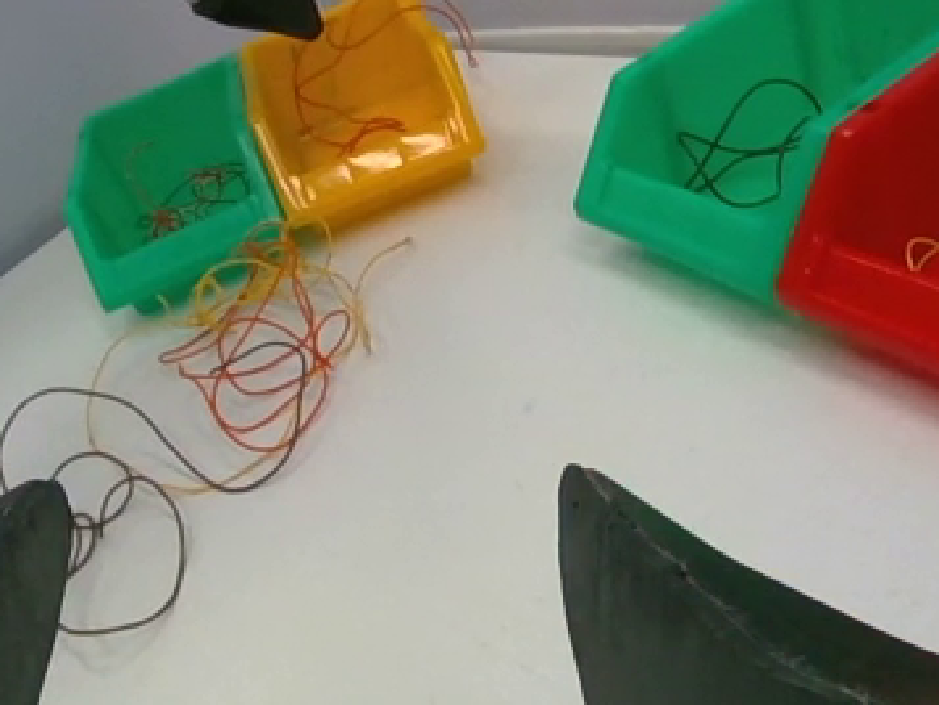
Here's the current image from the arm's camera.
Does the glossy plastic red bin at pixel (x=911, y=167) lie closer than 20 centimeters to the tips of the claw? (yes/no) No.
